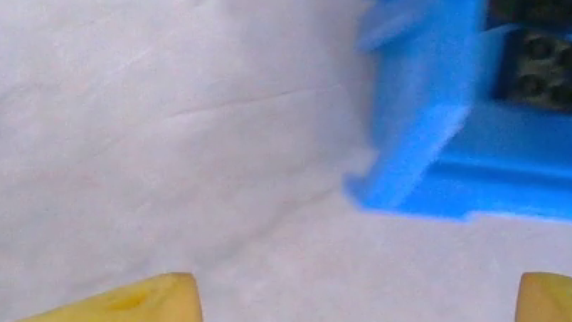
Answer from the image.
Whether the blue tray near 426,34 is to the gripper's right. (yes/no) Yes.
Looking down the gripper's axis, how far ahead of the tips is the blue tray near 426,34? Round it. Reply in plain English. About 0.07 metres.
